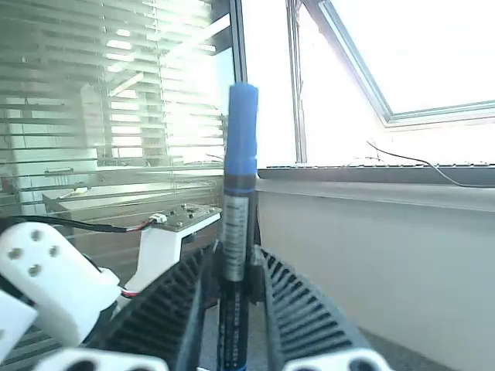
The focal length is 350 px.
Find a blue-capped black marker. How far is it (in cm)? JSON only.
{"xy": [240, 174], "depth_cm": 11.5}
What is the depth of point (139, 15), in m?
0.689
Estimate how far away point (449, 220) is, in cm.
46.5
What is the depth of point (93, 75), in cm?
64.6
